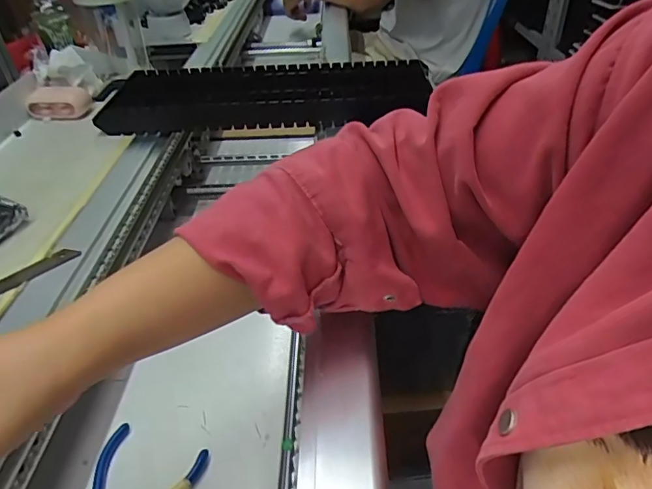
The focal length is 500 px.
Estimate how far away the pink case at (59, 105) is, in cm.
62.5
